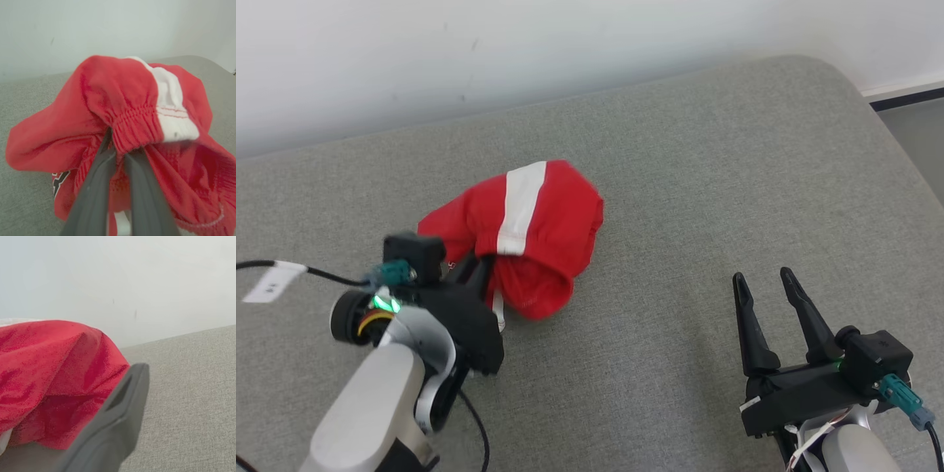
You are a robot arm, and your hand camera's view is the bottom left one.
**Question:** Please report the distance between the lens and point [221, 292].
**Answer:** 54.4 centimetres

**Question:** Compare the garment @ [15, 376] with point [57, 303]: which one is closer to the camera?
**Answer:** The garment @ [15, 376]

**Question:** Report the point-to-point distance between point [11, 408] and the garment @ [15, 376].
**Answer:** 2.2 centimetres

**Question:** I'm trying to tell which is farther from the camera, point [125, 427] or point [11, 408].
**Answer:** Point [11, 408]

